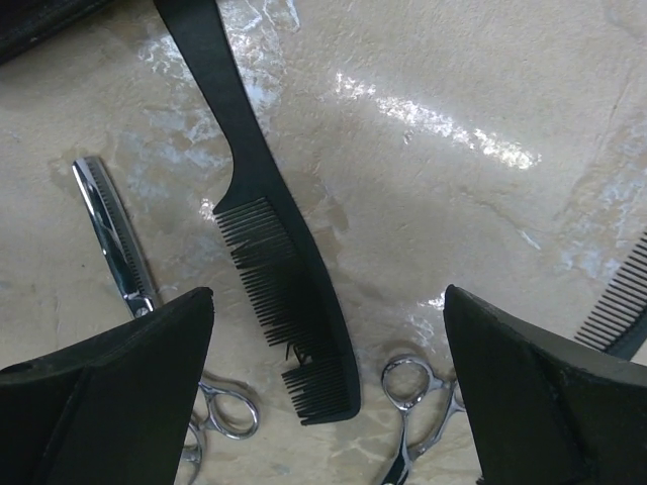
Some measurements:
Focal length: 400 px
As for the spot at pixel (564, 443) and the spot at pixel (217, 400), the farther away is the spot at pixel (217, 400).
As the crow flies, the spot at pixel (564, 443) to the slim black comb @ (274, 254) is 12.4 cm.
The spot at pixel (418, 346) and the spot at pixel (263, 140) differ in depth, and the closer of them is the spot at pixel (263, 140).
Along the camera's viewing axis, the slim black comb @ (274, 254) is 17.1 cm out.
As the crow flies, the spot at pixel (352, 285) to the spot at pixel (263, 140) is 7.1 cm.
The spot at pixel (217, 400) lies at a distance from the spot at pixel (418, 346) of about 10.1 cm.
